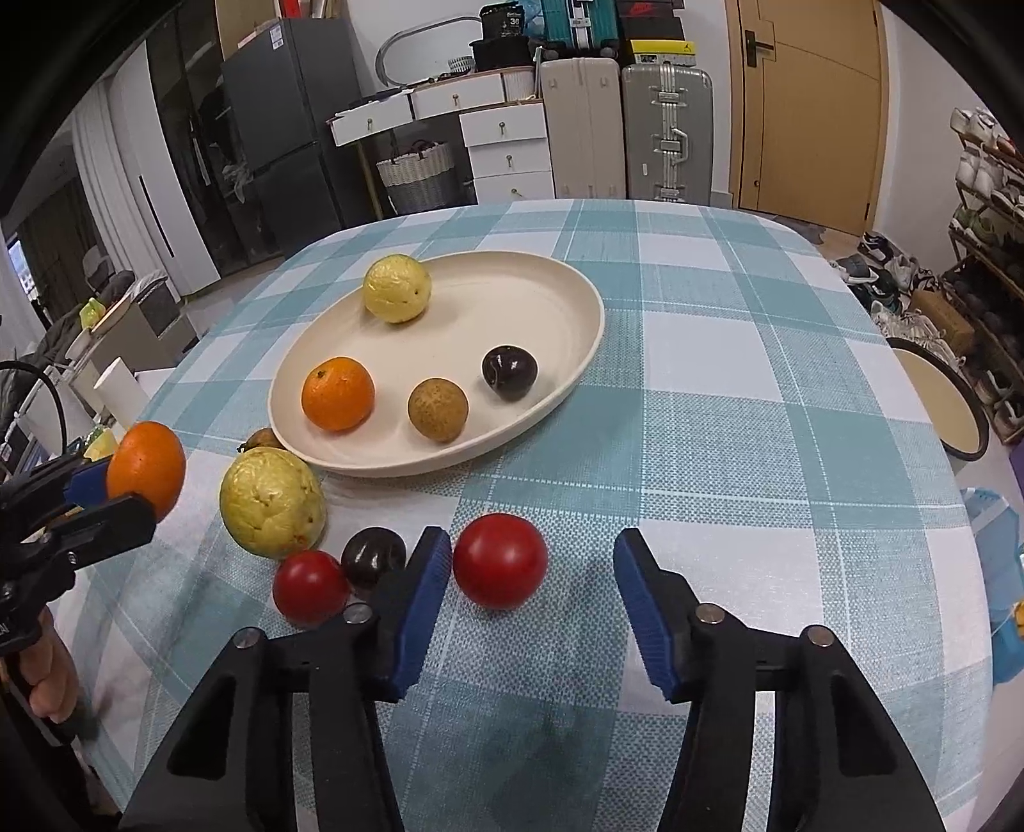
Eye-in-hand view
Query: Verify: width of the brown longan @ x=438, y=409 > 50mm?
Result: No.
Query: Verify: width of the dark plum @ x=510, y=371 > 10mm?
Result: Yes.
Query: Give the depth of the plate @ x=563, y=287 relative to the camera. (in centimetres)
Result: 22.0
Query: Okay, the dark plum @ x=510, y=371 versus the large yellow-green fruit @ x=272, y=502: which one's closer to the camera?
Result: large yellow-green fruit
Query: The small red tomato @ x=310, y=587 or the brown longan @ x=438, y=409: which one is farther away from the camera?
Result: brown longan
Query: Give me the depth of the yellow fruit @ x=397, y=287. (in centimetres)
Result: 21.4
